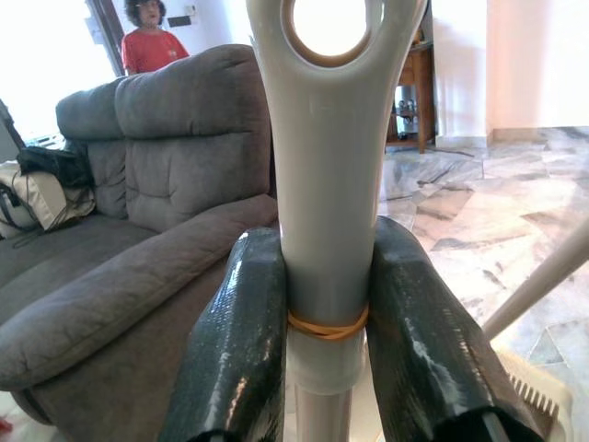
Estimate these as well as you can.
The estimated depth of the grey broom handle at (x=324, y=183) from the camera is 3 inches.
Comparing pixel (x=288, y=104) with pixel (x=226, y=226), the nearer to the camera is pixel (x=288, y=104).
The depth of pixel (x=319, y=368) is 4 inches.
